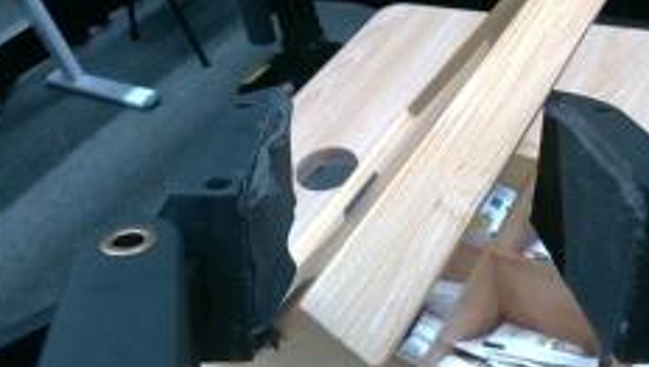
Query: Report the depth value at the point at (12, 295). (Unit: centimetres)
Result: 143.2
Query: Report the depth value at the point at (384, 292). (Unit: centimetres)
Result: 8.5
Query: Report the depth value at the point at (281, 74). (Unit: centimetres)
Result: 172.8
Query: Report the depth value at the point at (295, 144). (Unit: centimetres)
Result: 50.9
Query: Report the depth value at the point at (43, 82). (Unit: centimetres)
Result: 214.6
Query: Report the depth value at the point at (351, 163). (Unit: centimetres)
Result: 47.6
